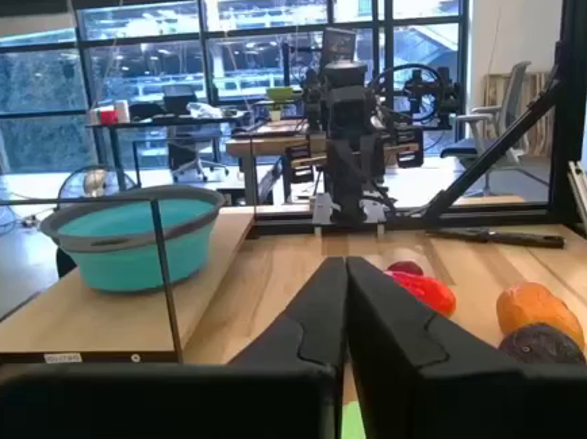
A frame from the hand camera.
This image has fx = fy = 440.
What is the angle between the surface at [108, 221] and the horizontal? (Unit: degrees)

39 deg

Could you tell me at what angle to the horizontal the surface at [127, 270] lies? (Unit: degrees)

66 deg

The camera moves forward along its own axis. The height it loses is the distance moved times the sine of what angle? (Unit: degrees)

18 deg

